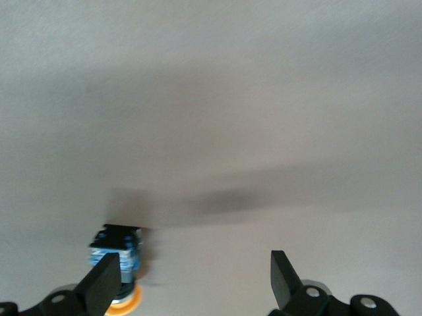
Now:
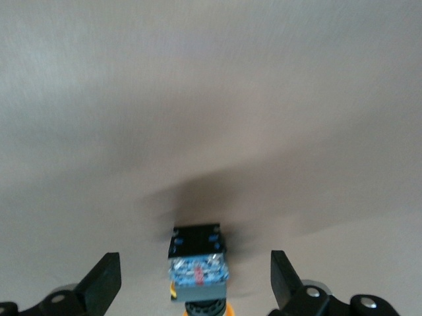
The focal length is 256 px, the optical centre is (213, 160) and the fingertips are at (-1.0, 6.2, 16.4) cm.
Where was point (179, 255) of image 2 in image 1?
[98, 246]
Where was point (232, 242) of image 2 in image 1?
[148, 242]
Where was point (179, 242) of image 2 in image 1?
[102, 236]
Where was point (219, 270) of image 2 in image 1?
[126, 262]
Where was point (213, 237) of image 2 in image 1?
[128, 238]
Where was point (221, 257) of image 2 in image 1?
[128, 253]
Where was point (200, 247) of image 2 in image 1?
[115, 243]
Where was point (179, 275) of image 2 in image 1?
[95, 260]
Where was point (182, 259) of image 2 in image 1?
[100, 249]
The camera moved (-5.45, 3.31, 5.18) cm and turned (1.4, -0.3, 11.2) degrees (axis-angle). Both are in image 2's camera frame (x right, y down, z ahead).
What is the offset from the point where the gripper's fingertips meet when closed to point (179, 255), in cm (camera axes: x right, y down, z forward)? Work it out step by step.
Same point in image 1: (98, 246)
Lens distortion: small
Corrected for the turn = (98, 246) rotated by (-1.4, 0.3, -11.2) degrees = (118, 274)
Parallax in x = 118 − 179 = -61 px
Pixels from centre = 118 − 213 = -95 px
Depth = (focal length × move right − pixels from centre × move ahead) / parallax = (256 × (-5.45) − (-95) × 5.18) / (-61) = (-1395.2 − (-492.1)) / (-61) = -903.1 / (-61) = 14.8 cm
Right of the camera = (x − centre x) × depth / focal length = (179 − 213) × 14.8 / 256 = -2.0 cm
Down from the camera = (y − centre y) × depth / focal length = (255 − 160) × 14.8 / 256 = 5.5 cm
Offset = (right, down, depth) − fingertips = (-2.0, 5.5, 14.8) − (-1.0, 6.2, 16.4) = (-1.0, -0.7, -1.6) cm
Between the fingers? yes
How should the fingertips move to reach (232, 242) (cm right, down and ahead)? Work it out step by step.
Same point in image 1: (148, 242)
Lens distortion: small
Corrected for the turn = (148, 242) rotated by (-1.4, 0.3, -11.2) degrees = (167, 260)
Parallax in x = 167 − 232 = -65 px
Pixels from centre = 167 − 213 = -46 px
Depth = (focal length × move right − pixels from centre × move ahead) / parallax = (256 × (-5.45) − (-46) × 5.18) / (-65) = (-1395.2 − (-238.28)) / (-65) = -1156.92 / (-65) = 17.8 cm
Right of the camera = (x − centre x) × depth / focal length = (232 − 213) × 17.8 / 256 = 1.3 cm
Down from the camera = (y − centre y) × depth / focal length = (242 − 160) × 17.8 / 256 = 5.7 cm
Offset = (right, down, depth) − fingertips = (1.3, 5.7, 17.8) − (-1.0, 6.2, 16.4) = (2.3, -0.5, 1.4) cm
Between the fingers? maybe
